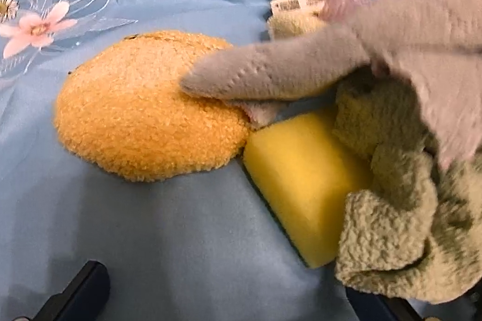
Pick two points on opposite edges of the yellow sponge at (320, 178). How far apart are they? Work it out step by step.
Real size ≈ 4.6 cm
Edges: (270, 211), (357, 156)
Size in the image = sqrt((357 - 270)^2 + (211 - 156)^2) = 103 px
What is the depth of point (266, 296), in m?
0.11
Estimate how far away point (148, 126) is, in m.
0.12
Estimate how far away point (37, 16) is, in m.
0.26
